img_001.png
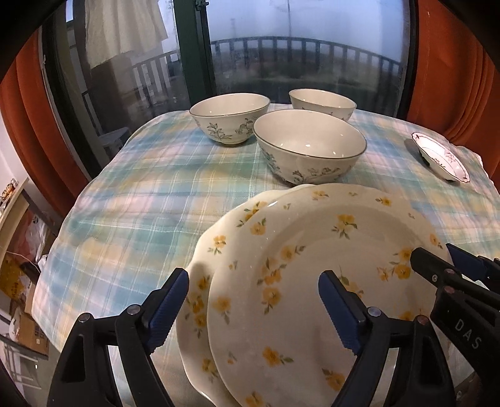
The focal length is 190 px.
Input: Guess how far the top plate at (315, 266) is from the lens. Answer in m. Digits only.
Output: 0.147
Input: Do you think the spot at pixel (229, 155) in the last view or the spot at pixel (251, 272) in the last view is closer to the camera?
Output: spot at pixel (251, 272) in the last view
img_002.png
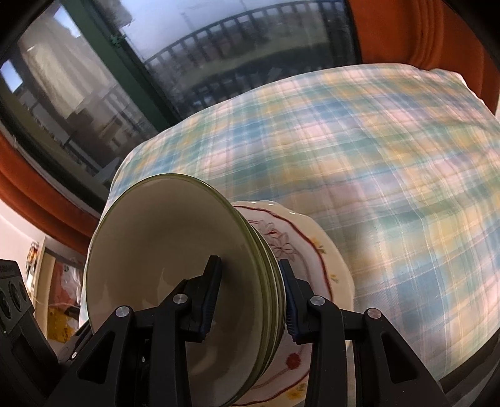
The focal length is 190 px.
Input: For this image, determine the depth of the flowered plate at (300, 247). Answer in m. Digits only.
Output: 0.140
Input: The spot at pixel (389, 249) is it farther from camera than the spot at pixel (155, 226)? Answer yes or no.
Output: yes
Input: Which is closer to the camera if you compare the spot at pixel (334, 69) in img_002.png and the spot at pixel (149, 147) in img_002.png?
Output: spot at pixel (334, 69) in img_002.png
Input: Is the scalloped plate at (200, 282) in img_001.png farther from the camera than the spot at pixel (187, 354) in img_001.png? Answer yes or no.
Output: yes
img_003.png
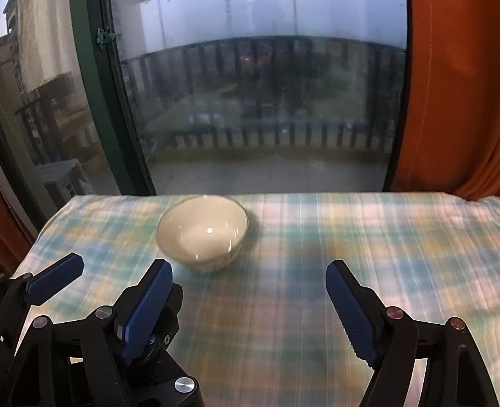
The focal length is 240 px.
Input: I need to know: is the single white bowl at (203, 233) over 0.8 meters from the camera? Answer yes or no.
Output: no
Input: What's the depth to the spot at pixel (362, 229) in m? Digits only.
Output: 0.371
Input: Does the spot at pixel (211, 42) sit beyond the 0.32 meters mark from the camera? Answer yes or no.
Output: yes
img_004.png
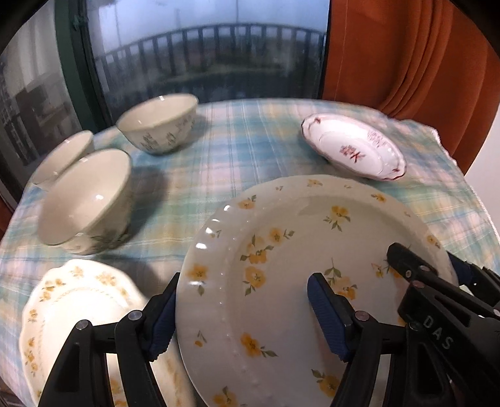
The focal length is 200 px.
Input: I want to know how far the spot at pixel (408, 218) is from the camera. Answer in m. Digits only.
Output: 0.133
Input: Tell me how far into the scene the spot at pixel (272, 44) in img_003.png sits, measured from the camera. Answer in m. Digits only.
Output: 0.428
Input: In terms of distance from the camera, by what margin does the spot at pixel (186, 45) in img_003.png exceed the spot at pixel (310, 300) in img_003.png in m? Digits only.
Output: 0.157
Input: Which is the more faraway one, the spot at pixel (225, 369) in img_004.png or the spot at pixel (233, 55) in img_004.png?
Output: spot at pixel (233, 55) in img_004.png
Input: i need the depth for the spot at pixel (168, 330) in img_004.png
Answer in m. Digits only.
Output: 0.073
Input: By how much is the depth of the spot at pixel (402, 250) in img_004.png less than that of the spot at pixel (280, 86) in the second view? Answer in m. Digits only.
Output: 0.263
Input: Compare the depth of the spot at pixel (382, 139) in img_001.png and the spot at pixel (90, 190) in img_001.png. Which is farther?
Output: spot at pixel (382, 139) in img_001.png
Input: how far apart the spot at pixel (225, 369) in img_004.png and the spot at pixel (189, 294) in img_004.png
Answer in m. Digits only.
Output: 0.041
